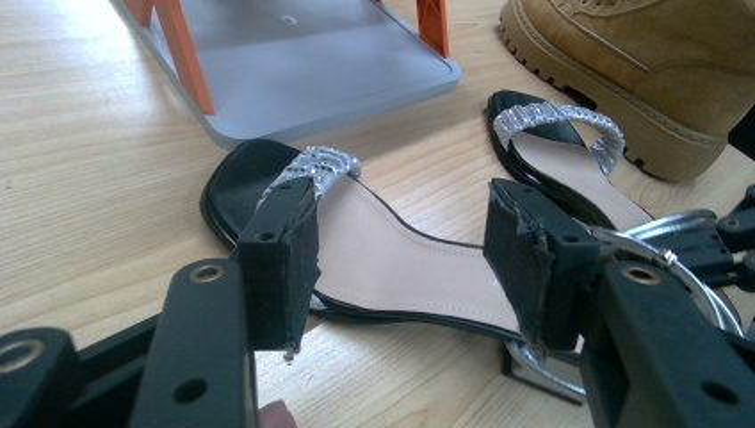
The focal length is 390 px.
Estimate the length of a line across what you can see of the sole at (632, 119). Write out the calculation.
Actual size ≈ 24.8 cm
Edge pixels: (503, 33), (705, 168)
Size in pixels = √((705 − 503)² + (168 − 33)²) = 243 px
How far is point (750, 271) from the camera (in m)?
0.17
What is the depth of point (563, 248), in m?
0.08
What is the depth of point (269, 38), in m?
0.32
